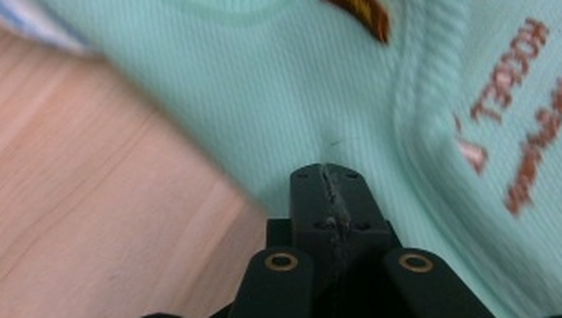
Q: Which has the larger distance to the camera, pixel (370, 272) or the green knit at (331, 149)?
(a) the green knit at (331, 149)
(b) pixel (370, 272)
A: a
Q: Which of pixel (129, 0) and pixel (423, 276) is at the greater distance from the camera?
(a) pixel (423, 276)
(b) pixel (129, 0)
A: b
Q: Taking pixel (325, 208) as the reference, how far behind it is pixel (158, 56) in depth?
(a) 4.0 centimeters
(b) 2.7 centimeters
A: b
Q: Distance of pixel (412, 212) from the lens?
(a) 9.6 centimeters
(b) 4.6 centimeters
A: a
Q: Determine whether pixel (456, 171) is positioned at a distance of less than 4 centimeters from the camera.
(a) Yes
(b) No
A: b
